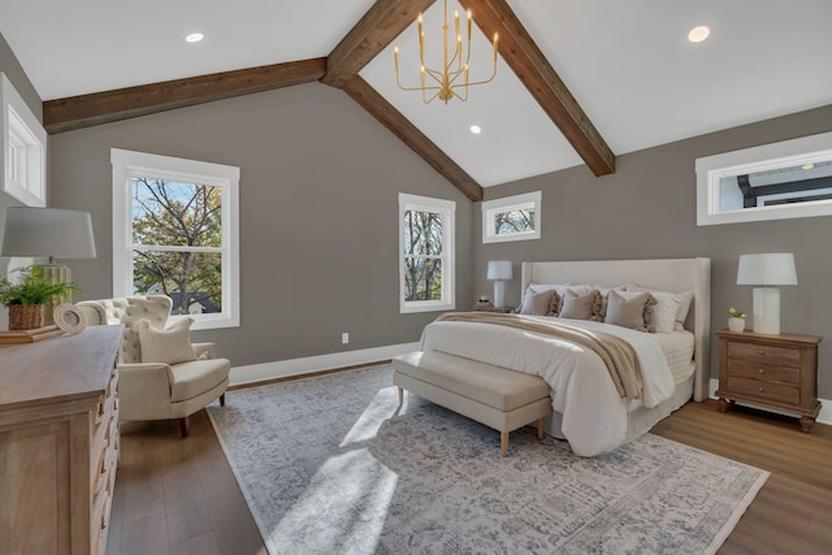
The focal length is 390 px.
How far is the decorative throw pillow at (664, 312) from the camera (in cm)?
359.6
